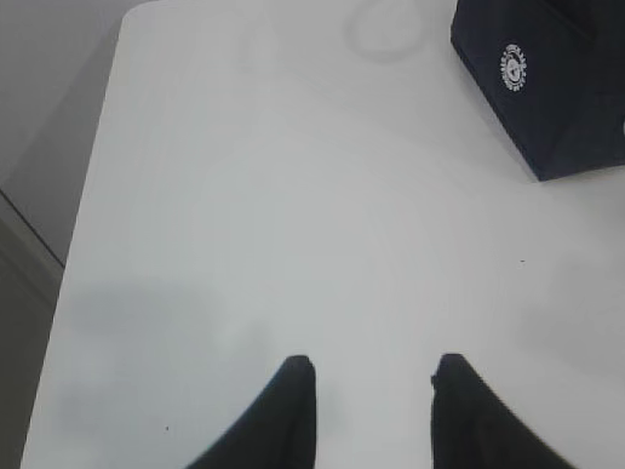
- Should the gripper go up or down in the frame to approach the bag at (586, 59)? Return JSON.
- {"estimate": "up"}
- Which side of the gripper jaws is the bag at (586, 59) on in the image, right or left? Return JSON.
- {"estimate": "right"}
